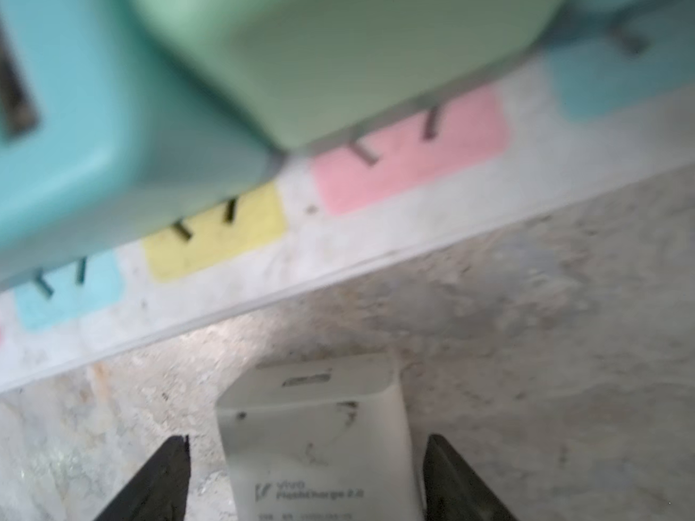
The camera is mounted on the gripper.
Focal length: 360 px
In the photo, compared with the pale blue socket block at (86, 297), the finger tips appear lower.
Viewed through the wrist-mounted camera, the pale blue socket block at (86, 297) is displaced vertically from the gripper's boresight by 4.0 cm up.
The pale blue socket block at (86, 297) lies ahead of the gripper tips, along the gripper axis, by 0.8 cm.
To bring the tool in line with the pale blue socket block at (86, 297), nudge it left.
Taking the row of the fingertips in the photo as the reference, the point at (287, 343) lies above it.
